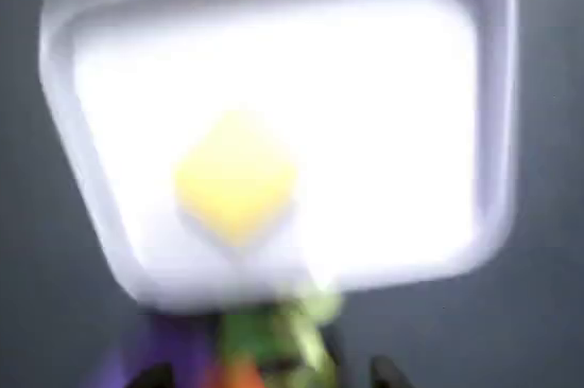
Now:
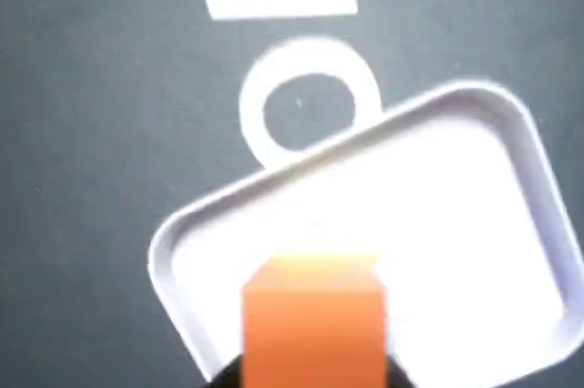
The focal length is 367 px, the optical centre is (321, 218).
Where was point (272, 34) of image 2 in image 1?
out of view
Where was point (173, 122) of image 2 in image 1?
out of view
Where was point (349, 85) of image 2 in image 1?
out of view
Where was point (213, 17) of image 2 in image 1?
out of view
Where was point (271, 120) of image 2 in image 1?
out of view
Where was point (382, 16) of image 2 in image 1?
out of view
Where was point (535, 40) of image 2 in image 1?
out of view
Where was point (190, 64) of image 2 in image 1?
out of view
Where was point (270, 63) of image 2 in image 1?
out of view
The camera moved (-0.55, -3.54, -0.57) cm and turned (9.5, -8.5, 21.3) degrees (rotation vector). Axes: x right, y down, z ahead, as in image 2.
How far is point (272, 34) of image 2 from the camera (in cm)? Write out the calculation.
Same point in image 1: out of view, so can't triangulate
Estimated depth ≈ 11.7 cm
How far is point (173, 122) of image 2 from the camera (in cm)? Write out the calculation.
Same point in image 1: out of view, so can't triangulate
Estimated depth ≈ 12.4 cm
